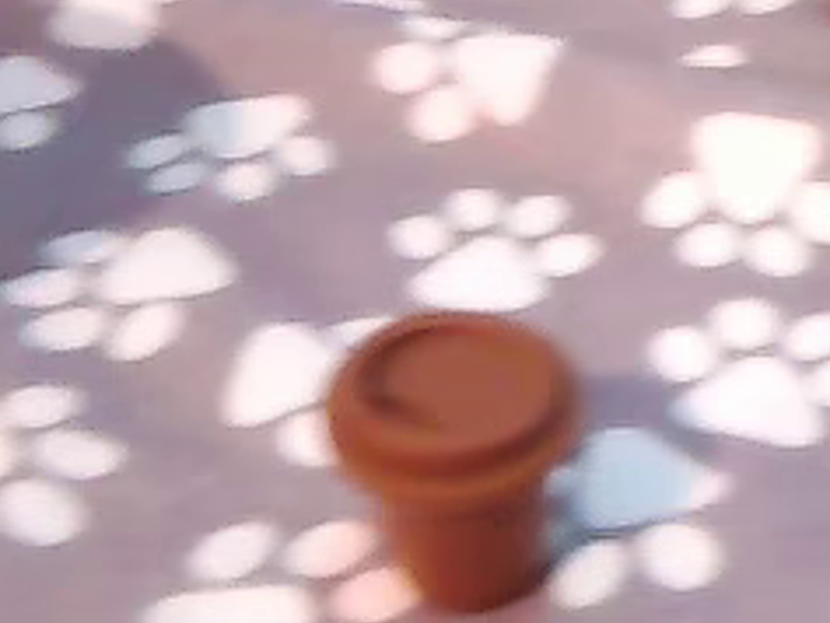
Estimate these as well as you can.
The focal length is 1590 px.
the depth at the capsule located at (450, 456)?
=> 17 centimetres
What's the end-to-end length of the capsule located at (450, 456)?
=> 4 centimetres
